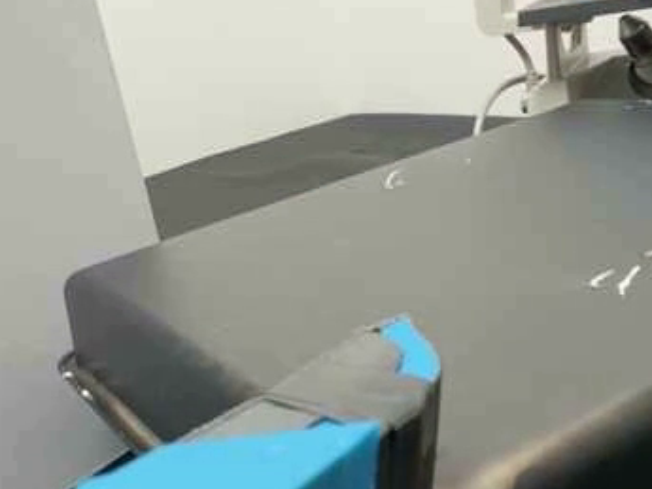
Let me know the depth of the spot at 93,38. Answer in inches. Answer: Maybe 14.9 inches.
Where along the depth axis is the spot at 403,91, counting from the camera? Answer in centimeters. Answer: I'd estimate 113.7 centimeters.
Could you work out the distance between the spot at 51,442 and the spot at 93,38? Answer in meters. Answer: The distance is about 0.184 meters.
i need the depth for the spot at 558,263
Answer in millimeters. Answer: Looks like 273 millimeters.
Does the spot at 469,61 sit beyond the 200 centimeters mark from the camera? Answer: No.
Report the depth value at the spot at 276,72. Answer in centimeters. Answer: Close to 114.0 centimeters.
